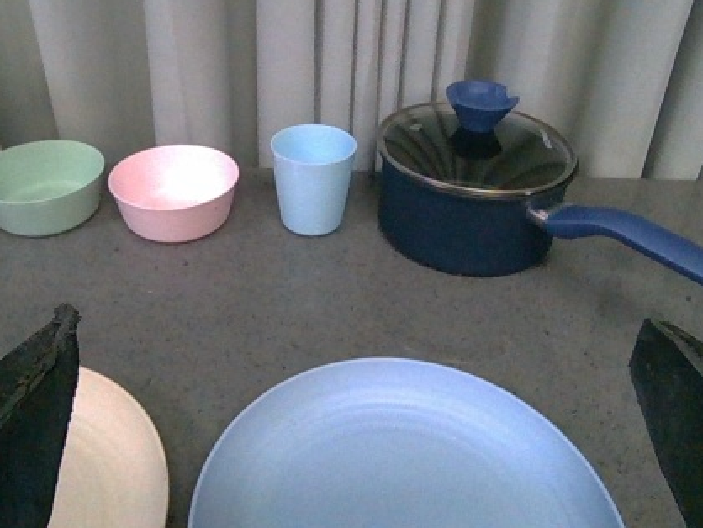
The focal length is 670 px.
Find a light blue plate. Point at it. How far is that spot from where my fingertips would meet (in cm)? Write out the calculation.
Where the fingertips would meet: at (347, 338), depth: about 10.0 cm
Light blue plate: at (412, 485), depth: about 38.5 cm
Forward = object depth - fingertip depth = 38.5 - 10.0 = 28.5 cm
Right of the fingertips: about 6.0 cm
Down from the fingertips: about 14.9 cm
Straight-line distance = sqrt(forward^2 + right^2 + down^2) = sqrt(28.5^2 + 6.0^2 + 14.9^2) = 32.7 cm
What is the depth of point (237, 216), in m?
0.636
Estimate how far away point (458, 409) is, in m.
0.420
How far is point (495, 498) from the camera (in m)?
0.376
